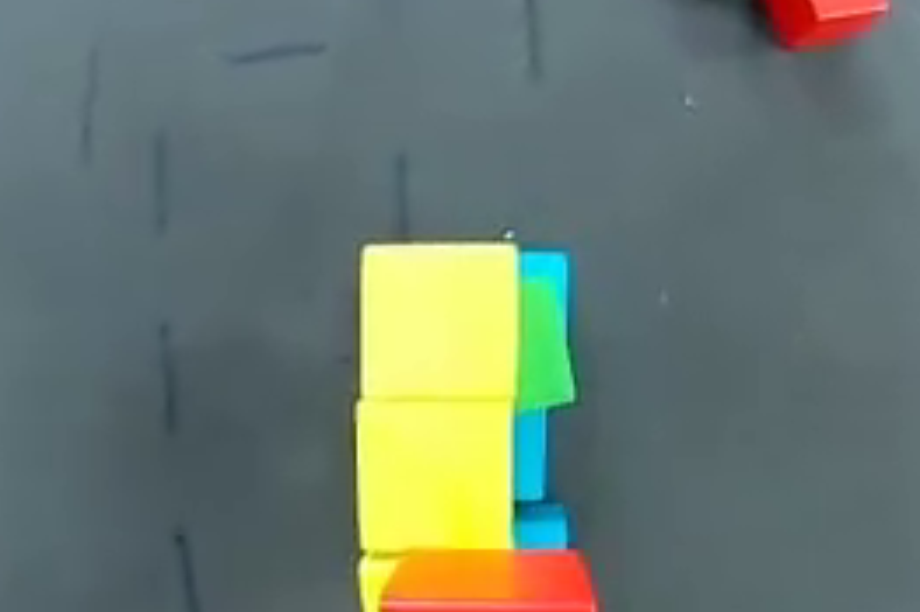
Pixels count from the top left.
Which vertical direction in the frame gets the blue cube @ <540, 526> over to the yellow cube @ <439, 306>? Format: JSON
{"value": "up"}
With an aperture of 20 millimeters, is the gripper too narrow for the yellow cube @ <439, 306>? Format: JSON
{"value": true}
